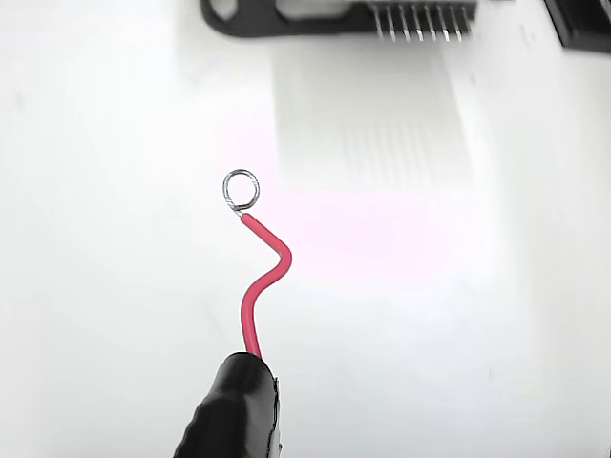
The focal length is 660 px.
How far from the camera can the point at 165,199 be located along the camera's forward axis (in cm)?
29.1

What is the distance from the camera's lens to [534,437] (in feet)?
0.79

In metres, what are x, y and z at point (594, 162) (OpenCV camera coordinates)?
(0.134, -0.034, 0.299)

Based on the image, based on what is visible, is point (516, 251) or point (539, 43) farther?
point (539, 43)

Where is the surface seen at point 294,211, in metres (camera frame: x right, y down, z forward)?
(-0.013, -0.009, 0.288)

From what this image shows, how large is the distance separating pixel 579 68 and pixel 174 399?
0.27 m

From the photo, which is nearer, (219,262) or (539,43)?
(219,262)

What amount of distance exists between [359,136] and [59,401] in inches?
7.16

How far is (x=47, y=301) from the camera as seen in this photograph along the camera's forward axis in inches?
10.58

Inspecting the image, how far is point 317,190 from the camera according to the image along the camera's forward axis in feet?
0.96

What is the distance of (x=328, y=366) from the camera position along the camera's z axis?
0.842 ft

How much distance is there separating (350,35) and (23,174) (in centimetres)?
18.5

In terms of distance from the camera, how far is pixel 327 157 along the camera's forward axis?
300 millimetres

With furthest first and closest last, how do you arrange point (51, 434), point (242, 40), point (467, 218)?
point (242, 40) → point (467, 218) → point (51, 434)

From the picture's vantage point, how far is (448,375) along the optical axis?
0.833 feet

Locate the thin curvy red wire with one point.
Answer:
(263, 277)

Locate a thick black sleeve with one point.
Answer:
[234, 405]

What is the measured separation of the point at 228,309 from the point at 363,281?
57 mm

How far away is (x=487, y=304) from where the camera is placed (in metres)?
0.27
